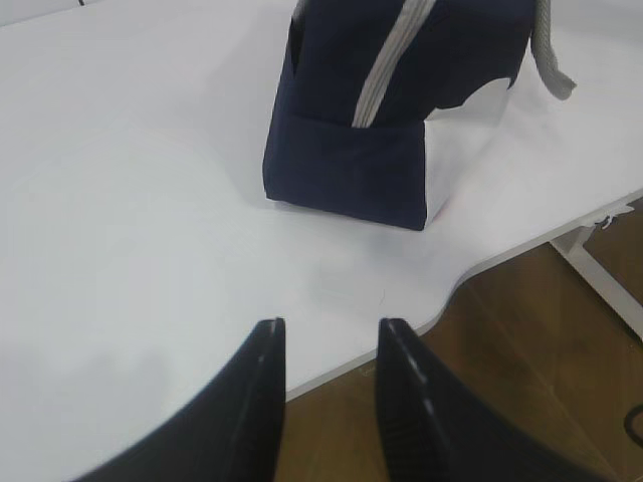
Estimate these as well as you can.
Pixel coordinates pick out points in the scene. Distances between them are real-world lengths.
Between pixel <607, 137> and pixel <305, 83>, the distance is 310 mm.
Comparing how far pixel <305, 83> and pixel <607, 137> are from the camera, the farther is pixel <607, 137>.
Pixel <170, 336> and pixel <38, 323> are 98 mm apart.
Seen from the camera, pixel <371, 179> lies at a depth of 365 mm.
